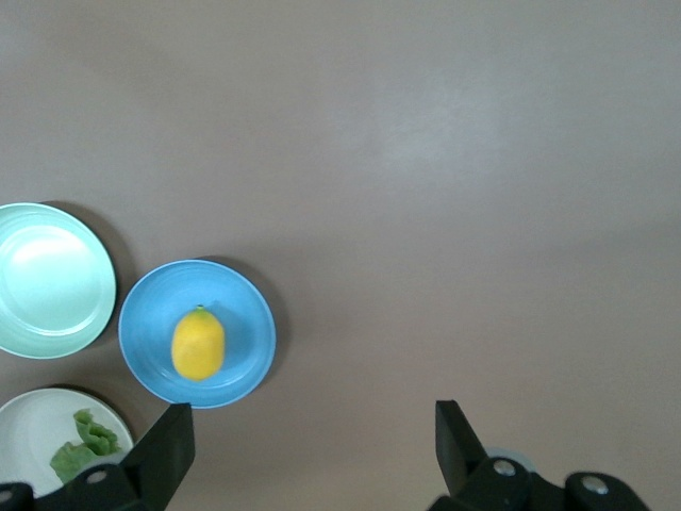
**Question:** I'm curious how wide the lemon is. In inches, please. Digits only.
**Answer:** 2.4

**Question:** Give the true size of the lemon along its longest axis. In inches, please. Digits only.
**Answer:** 3.5

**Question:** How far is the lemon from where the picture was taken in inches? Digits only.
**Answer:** 19.0

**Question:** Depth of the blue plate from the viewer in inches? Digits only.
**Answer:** 20.7

